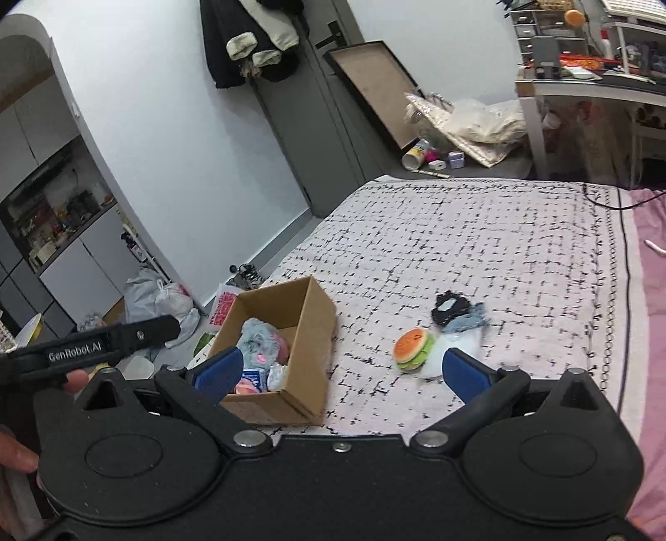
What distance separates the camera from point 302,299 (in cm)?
49.3

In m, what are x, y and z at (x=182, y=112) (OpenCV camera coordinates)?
(-0.791, -0.807, 1.247)

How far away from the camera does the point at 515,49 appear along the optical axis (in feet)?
2.338

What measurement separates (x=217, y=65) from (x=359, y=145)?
83.1cm

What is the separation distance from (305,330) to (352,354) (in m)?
0.089

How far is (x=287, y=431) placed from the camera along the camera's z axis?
14.98 inches

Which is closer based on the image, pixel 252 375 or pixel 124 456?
pixel 124 456

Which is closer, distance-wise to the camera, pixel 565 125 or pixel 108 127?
pixel 565 125

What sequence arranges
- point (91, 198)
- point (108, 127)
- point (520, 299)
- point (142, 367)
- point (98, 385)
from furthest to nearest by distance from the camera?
point (91, 198)
point (142, 367)
point (108, 127)
point (520, 299)
point (98, 385)

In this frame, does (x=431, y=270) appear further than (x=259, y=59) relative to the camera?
No

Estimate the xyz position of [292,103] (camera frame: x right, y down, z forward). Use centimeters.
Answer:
(-26.1, -90.7, 146.6)

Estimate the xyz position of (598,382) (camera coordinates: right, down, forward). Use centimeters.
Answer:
(29.5, 12.4, 24.9)

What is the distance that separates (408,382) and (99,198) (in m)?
2.843

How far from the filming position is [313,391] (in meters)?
0.365

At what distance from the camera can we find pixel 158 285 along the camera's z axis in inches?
55.14

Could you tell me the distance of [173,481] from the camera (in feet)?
0.127

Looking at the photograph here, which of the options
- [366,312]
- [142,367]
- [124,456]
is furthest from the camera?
[142,367]

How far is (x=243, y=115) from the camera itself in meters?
1.508

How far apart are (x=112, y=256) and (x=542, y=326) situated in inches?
108.03

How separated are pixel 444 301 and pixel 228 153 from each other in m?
1.477

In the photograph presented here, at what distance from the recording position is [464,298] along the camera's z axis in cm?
40.9

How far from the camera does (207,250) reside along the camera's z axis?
151.6 cm

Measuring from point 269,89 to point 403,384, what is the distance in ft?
5.472
